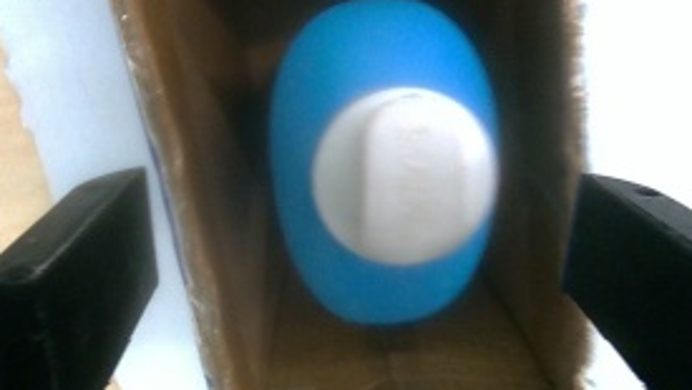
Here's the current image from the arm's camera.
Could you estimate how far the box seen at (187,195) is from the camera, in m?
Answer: 0.130m
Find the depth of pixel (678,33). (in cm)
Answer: 28.3cm
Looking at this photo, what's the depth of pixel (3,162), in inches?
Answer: 11.8in
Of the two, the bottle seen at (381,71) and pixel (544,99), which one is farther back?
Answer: pixel (544,99)
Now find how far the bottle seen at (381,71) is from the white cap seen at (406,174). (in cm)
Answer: 2.2cm
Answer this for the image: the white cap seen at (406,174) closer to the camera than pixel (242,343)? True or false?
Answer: true
